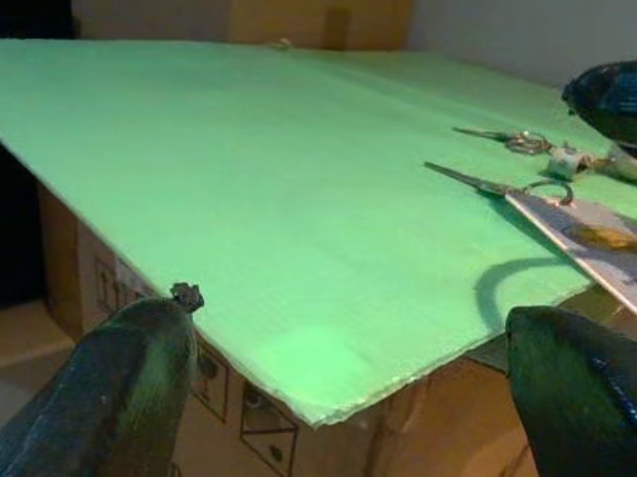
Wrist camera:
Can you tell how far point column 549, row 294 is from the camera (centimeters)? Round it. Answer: The estimated depth of point column 549, row 294 from the camera is 20 cm.
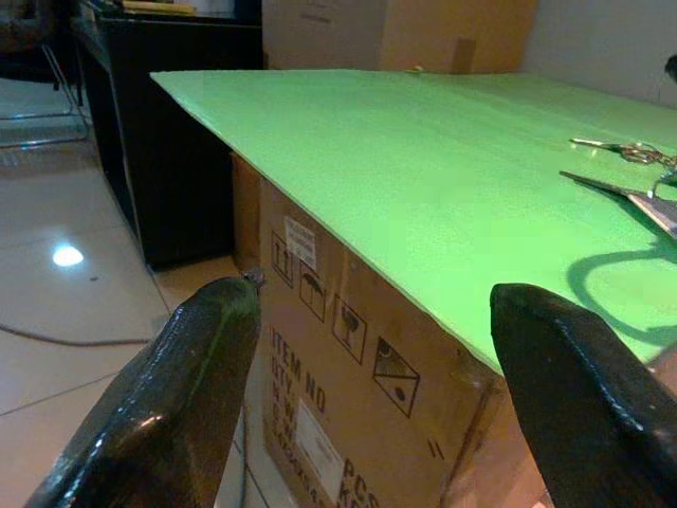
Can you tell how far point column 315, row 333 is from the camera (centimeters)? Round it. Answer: The estimated depth of point column 315, row 333 from the camera is 45 cm.
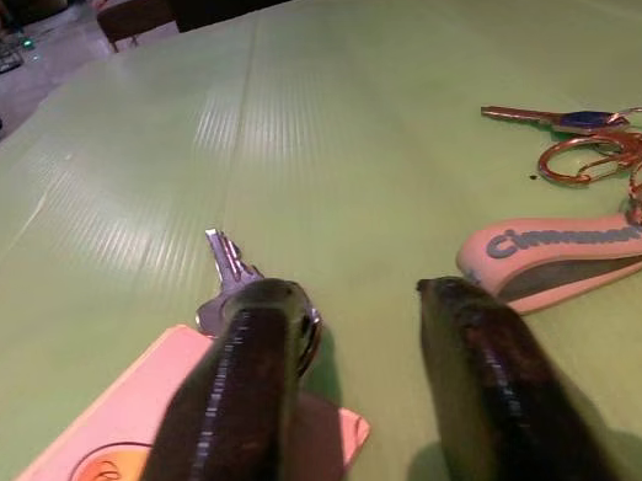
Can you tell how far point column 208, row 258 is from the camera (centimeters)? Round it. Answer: The estimated depth of point column 208, row 258 from the camera is 15 cm.
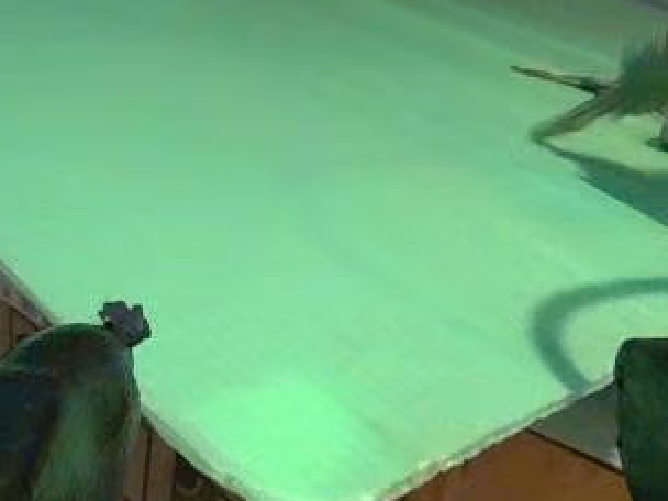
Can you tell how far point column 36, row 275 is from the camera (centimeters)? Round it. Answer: The estimated depth of point column 36, row 275 from the camera is 19 cm.
